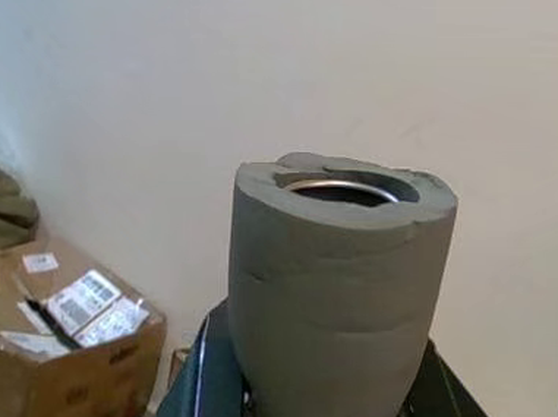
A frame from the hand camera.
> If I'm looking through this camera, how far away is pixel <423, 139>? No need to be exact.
81 cm
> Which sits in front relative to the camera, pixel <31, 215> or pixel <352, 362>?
Pixel <352, 362>
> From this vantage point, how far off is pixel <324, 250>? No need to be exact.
6 cm
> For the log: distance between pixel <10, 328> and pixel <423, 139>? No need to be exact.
72 cm
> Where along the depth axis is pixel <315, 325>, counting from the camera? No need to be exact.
6 cm
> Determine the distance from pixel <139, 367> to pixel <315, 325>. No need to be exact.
109 cm
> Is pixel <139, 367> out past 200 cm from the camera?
No
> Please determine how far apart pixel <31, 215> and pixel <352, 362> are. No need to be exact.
132 cm
